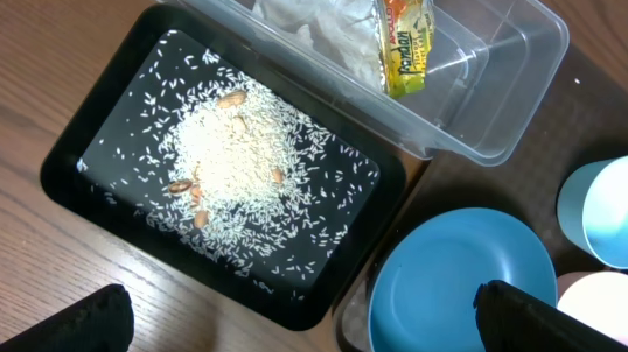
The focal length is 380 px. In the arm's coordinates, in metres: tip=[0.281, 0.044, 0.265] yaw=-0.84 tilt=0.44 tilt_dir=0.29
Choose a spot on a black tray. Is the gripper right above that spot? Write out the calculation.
Black tray: pixel (79, 192)
Where the gripper would land: (244, 189)
Offset right in the image ≈ -0.146 m
Offset up in the image ≈ -0.002 m
Image right, in the arm's axes = (cos(yaw), sin(yaw)) = (cos(-0.84), sin(-0.84)) = (0.667, -0.745)
Image up, in the arm's axes = (-sin(yaw), cos(yaw)) = (0.745, 0.667)
Move = offset right · image right + offset up · image up = -0.146 · (0.667, -0.745) + (-0.002) · (0.745, 0.667) = (-0.099, 0.107) m
Goal = tip + move = (0.281, 0.044) + (-0.099, 0.107) = (0.182, 0.151) m
Distance to move = √((-0.099)² + 0.107²) = 0.146 m
Lined up (within 0.02 m)? 0.146 ≥ 0.02, so no
